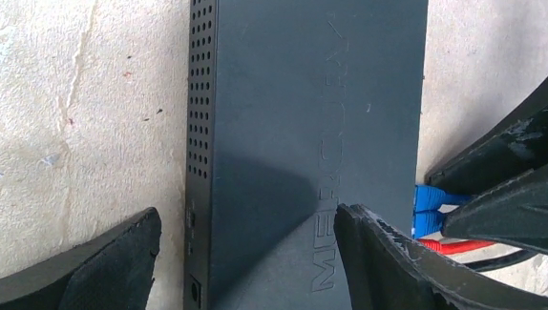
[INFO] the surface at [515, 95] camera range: 26.4 cm
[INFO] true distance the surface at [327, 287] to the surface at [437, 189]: 8.4 cm
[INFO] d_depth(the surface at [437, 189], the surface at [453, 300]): 14.0 cm
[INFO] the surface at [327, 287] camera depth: 16.6 cm
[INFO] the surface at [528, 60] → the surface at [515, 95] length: 2.7 cm
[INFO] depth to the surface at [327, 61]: 15.2 cm
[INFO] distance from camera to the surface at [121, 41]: 13.8 cm
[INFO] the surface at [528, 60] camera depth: 26.8 cm
